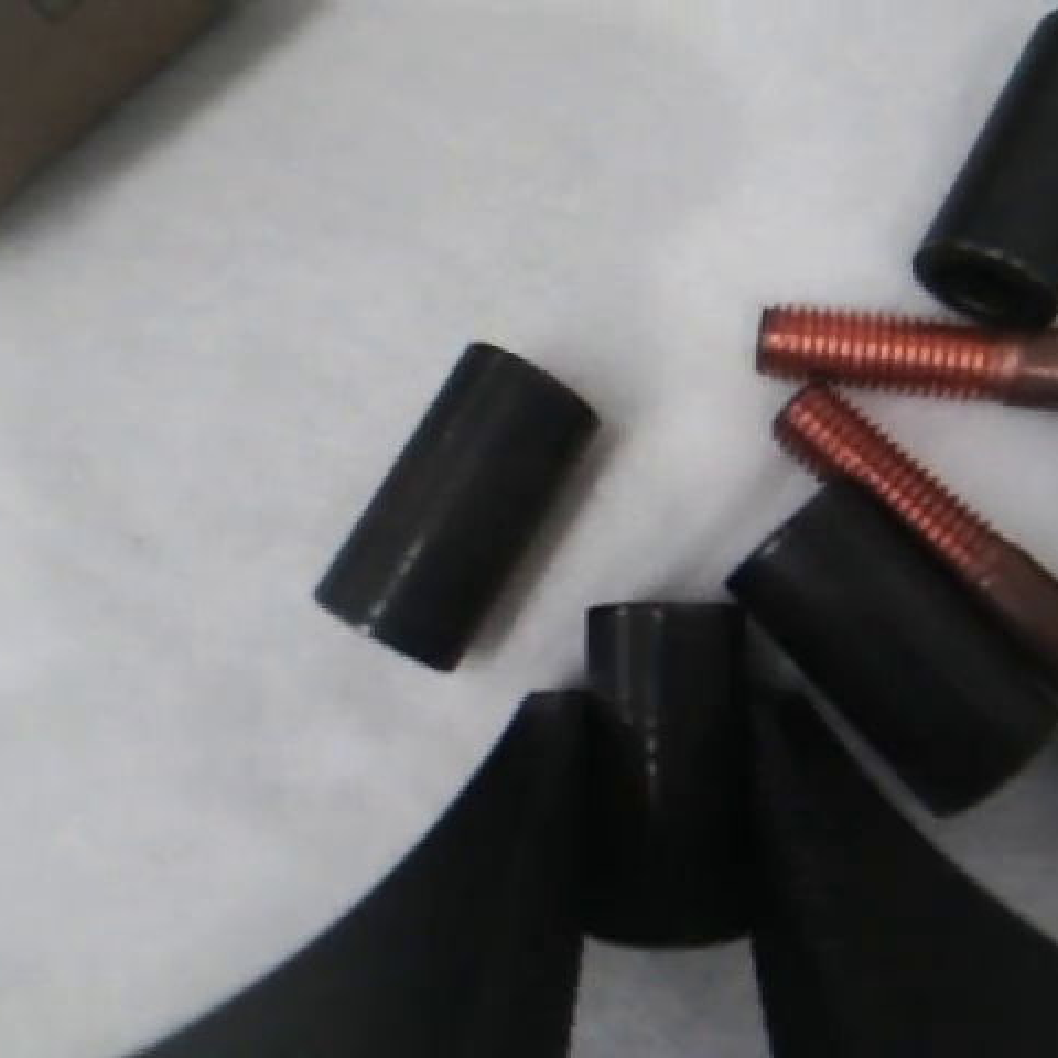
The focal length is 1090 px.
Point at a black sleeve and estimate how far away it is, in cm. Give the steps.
Pixel: (668, 774)
Edges: (665, 602), (671, 945)
Apparent span = √((671 − 665)² + (945 − 602)²) = 343 px
Actual span ≈ 3.2 cm
Distance = focal length × actual span / apparent span = 1090 × 3.2 / 343 = 10.2 cm
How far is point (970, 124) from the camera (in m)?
0.137
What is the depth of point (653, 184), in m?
0.136
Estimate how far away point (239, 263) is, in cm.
13.5
